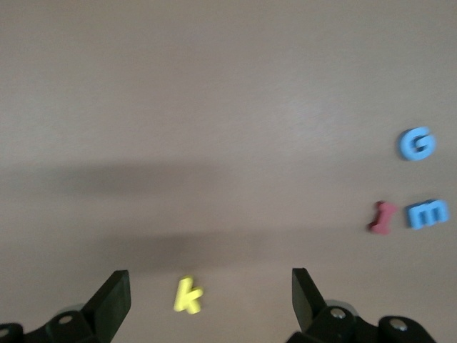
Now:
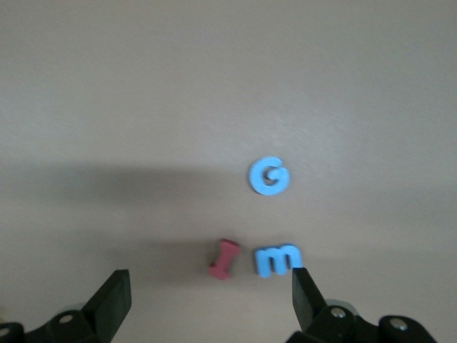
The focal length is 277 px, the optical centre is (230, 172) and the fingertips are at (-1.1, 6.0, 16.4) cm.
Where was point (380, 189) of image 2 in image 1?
out of view
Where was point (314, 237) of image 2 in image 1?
out of view
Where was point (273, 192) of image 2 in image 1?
[423, 157]
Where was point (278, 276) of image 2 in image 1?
[428, 227]
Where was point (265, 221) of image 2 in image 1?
[414, 182]
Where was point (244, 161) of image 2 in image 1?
[393, 134]
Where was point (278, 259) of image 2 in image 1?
[428, 212]
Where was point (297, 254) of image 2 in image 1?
[445, 206]
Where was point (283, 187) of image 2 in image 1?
[431, 151]
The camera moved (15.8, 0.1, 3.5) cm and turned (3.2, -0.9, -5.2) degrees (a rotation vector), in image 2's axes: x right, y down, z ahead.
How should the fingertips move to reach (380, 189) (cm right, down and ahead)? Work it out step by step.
Match in image 1: out of view, so can't triangulate
Estimated depth ≈ 24.2 cm
Right of the camera = (x - centre x) × depth / focal length = (380 - 230) × 24.2 / 277 = 13.1 cm
Down from the camera = (y - centre y) × depth / focal length = (189 - 172) × 24.2 / 277 = 1.5 cm
Offset = (right, down, depth) - fingertips = (13.1, 1.5, 24.2) - (-1.1, 6.0, 16.4) = (14.2, -4.5, 7.8) cm
Between the fingers? no
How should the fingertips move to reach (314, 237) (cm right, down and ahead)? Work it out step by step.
Match in image 1: out of view, so can't triangulate
Estimated depth ≈ 24.0 cm
Right of the camera = (x - centre x) × depth / focal length = (314 - 230) × 24.0 / 277 = 7.3 cm
Down from the camera = (y - centre y) × depth / focal length = (237 - 172) × 24.0 / 277 = 5.6 cm
Offset = (right, down, depth) - fingertips = (7.3, 5.6, 24.0) - (-1.1, 6.0, 16.4) = (8.4, -0.4, 7.6) cm
Between the fingers? no
